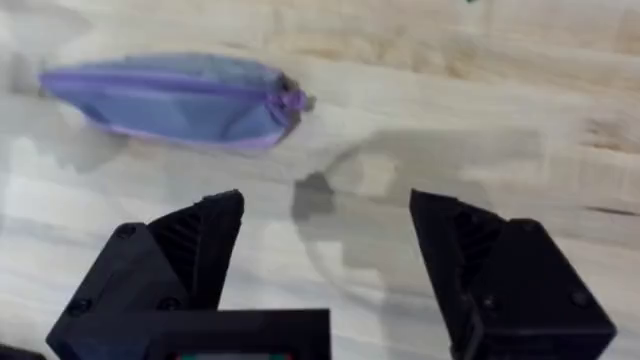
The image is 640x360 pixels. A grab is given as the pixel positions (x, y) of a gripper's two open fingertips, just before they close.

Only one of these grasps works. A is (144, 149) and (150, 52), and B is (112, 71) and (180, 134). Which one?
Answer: A

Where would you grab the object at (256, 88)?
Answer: [[142, 147], [160, 53]]

